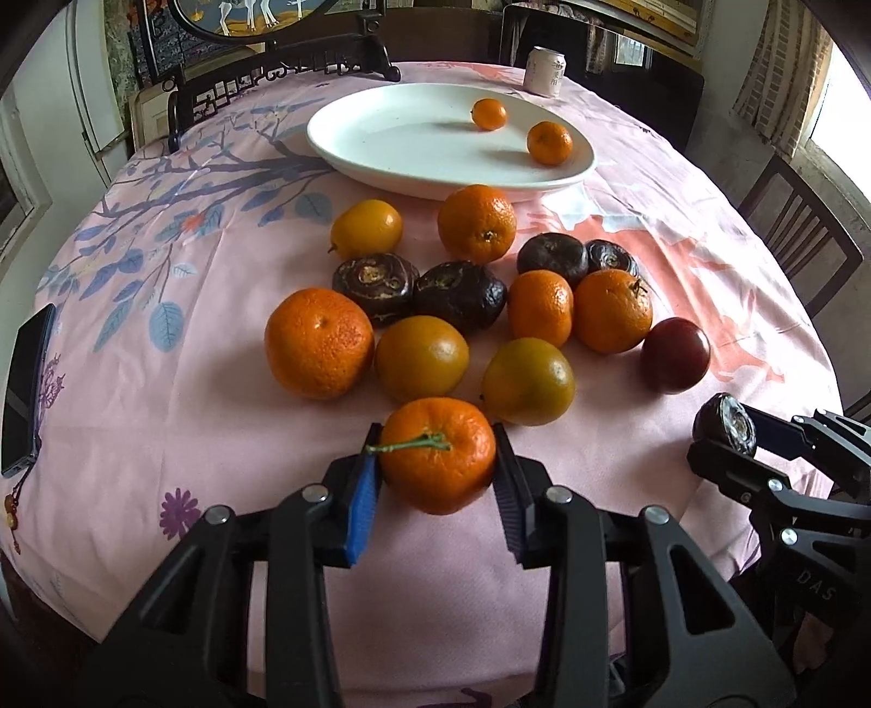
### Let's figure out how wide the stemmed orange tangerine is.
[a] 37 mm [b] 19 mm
a

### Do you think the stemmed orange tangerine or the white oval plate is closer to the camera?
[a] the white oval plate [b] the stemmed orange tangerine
b

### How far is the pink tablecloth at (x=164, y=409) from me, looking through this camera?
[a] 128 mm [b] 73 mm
a

